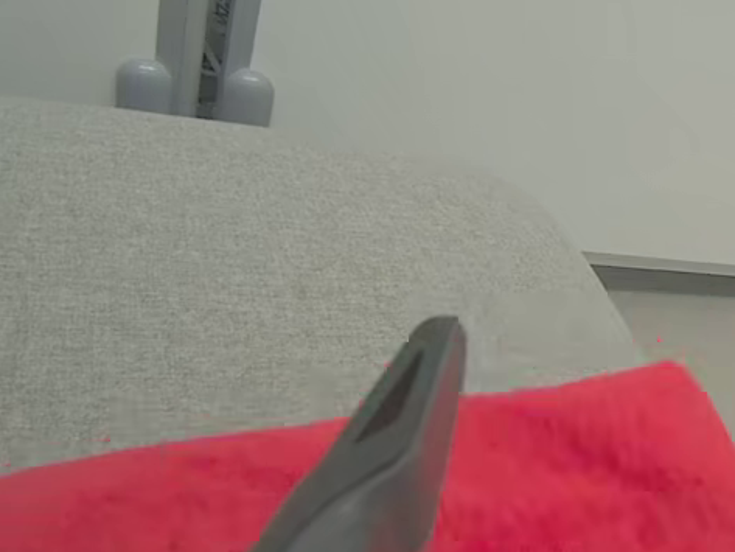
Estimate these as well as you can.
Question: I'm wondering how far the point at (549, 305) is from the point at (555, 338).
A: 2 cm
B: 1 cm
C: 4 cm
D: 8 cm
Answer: A

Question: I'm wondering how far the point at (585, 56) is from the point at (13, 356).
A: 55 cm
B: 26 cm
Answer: A

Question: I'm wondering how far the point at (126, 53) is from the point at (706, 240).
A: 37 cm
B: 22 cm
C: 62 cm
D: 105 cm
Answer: C

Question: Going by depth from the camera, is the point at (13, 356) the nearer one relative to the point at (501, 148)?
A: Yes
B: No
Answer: A

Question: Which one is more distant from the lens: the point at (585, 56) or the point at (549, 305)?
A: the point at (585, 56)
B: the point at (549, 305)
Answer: A

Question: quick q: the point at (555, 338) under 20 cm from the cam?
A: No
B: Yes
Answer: A

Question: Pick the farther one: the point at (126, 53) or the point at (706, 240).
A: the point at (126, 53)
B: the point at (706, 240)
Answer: B

